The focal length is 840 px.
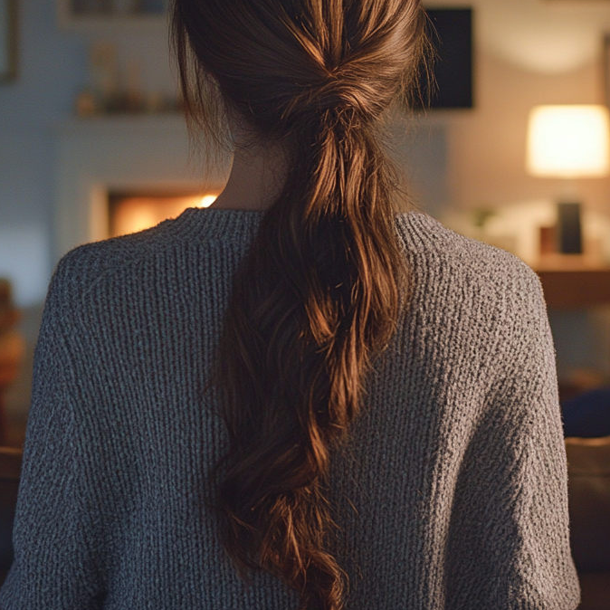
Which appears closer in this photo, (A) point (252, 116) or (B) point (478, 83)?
(A) point (252, 116)

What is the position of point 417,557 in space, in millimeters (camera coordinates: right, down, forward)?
(89, 199, 676)

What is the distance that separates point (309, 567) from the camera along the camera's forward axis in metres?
0.65

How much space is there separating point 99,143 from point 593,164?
87.5 inches

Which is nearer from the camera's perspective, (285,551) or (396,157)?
(285,551)

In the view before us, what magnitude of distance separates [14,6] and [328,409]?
151 inches

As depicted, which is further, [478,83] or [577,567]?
[478,83]

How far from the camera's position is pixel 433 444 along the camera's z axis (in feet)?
2.11

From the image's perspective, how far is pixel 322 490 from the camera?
66 centimetres

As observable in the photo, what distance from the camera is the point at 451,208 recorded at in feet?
13.3

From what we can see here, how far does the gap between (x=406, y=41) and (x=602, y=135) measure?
3230mm

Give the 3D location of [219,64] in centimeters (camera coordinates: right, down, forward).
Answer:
(-6, -18, 61)

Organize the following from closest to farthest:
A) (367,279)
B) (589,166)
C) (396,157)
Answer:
(367,279)
(396,157)
(589,166)

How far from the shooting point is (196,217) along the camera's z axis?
630mm

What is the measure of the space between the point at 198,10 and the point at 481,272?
285mm

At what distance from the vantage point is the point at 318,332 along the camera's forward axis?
60 centimetres

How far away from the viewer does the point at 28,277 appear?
405cm

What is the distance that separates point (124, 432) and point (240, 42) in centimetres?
30

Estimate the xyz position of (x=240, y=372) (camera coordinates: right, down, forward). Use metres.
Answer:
(-0.05, 0.05, 0.60)

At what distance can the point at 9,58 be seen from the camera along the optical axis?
3909mm

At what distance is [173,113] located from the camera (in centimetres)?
388

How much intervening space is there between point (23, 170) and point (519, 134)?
2384 mm

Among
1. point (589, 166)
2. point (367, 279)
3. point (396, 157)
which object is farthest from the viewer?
point (589, 166)
